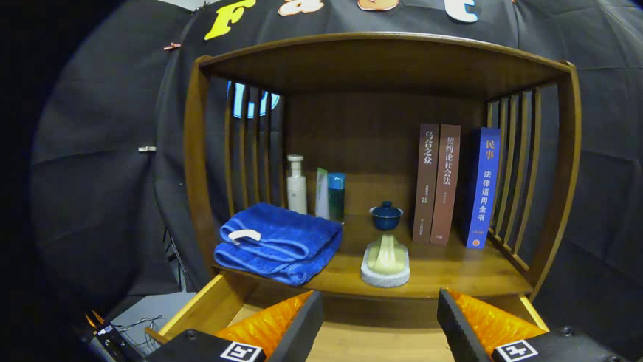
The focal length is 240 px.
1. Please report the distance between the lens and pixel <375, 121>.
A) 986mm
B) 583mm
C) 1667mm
B
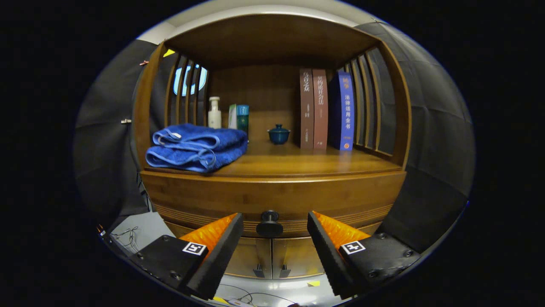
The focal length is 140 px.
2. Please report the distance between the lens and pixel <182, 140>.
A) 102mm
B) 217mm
B
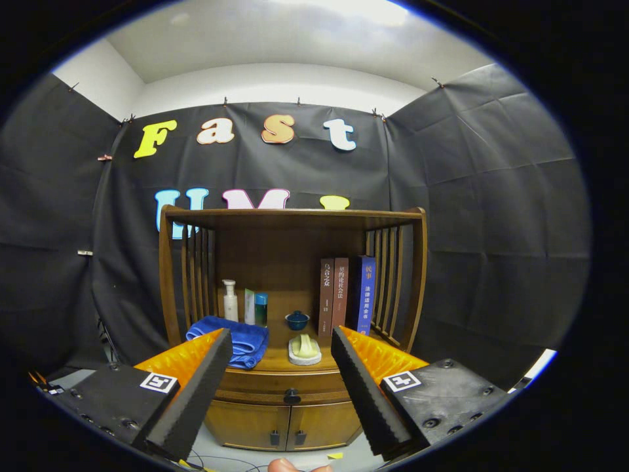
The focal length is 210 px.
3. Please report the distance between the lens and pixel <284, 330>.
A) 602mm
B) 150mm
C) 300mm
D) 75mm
A
